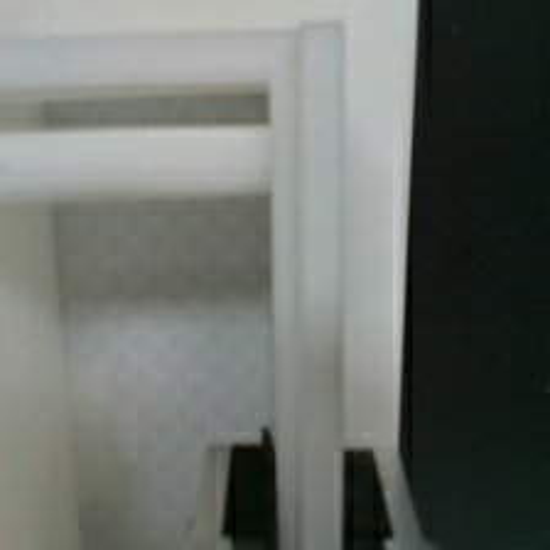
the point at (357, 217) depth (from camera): 4.6 inches
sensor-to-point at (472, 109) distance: 4.3 inches
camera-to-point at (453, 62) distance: 4.3 inches
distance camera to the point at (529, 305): 4.6 inches
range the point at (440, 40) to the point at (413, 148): 0.7 inches
